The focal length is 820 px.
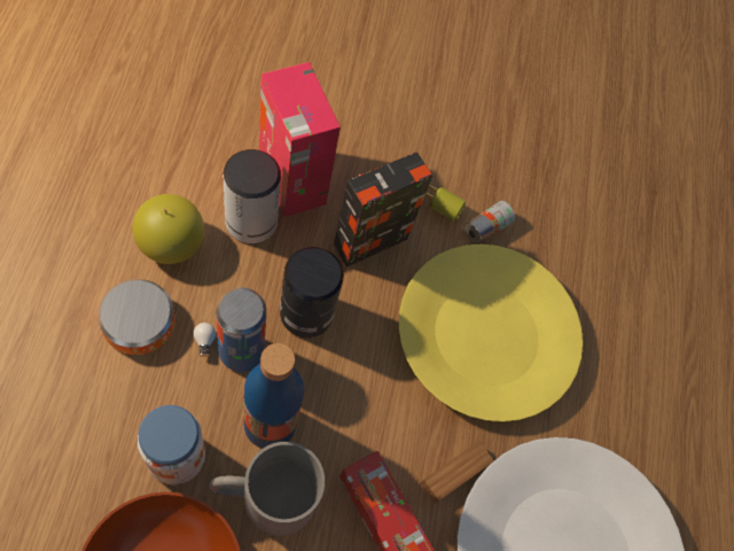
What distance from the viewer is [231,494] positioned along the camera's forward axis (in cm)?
87.6

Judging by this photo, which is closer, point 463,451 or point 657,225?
point 463,451

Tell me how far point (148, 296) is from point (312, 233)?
22.5 centimetres

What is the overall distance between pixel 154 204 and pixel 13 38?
370 mm

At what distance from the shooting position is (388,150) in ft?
3.68

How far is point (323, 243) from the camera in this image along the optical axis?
1048 millimetres

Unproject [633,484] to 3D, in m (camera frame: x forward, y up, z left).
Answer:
(0.951, -0.243, -0.310)

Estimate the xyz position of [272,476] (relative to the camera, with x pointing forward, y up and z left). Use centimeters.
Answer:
(91.3, -22.5, 10.6)

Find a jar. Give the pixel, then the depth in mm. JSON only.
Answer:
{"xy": [171, 444], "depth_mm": 811}

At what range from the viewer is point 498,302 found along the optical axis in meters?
1.04

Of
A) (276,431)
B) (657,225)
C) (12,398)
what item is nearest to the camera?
(276,431)

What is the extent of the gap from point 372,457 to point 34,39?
0.73 m

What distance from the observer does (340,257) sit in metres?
1.04

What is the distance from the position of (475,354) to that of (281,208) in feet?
1.01

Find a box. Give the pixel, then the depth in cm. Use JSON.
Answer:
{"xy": [298, 136], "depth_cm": 90.1}

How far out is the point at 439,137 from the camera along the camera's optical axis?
1142 mm

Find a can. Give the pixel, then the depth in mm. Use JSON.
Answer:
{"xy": [310, 292], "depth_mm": 884}

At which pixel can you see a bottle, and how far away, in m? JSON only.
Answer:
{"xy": [273, 397], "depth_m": 0.781}

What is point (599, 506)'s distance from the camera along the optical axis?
95.0 centimetres

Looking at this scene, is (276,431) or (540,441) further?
(540,441)

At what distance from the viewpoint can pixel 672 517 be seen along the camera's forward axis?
3.069 ft
